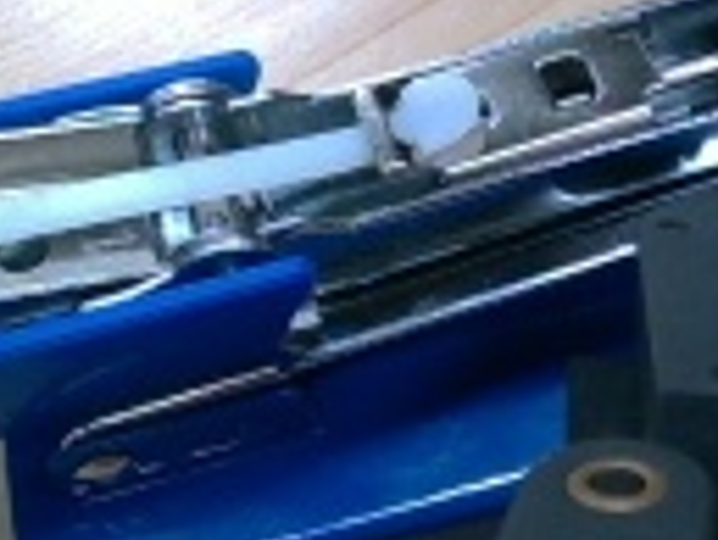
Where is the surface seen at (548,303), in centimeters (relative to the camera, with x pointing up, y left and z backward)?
(-0.3, -1.7, -10.5)

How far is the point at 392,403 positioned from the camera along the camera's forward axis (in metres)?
0.109

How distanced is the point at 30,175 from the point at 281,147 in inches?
0.77

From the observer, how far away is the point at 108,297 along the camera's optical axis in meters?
0.097

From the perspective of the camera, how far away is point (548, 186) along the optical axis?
10.0 centimetres

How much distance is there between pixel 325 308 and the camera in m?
0.105

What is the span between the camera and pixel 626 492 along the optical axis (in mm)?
59

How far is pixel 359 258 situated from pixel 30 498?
3.4 cm

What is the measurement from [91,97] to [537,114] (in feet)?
0.122

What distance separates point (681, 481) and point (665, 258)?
22 millimetres

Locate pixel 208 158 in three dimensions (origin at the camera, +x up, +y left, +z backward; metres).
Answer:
(0.009, 0.011, -0.102)

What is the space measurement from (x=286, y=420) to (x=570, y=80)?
3.8cm

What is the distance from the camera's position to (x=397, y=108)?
0.101 meters

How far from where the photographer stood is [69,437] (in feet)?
0.344

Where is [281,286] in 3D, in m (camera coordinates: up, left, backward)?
(-0.001, 0.005, -0.095)

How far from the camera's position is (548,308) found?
10.6cm

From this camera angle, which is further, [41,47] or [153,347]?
[41,47]

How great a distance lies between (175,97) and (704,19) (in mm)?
46

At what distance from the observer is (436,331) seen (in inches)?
4.13

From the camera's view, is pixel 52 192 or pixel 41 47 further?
pixel 41 47
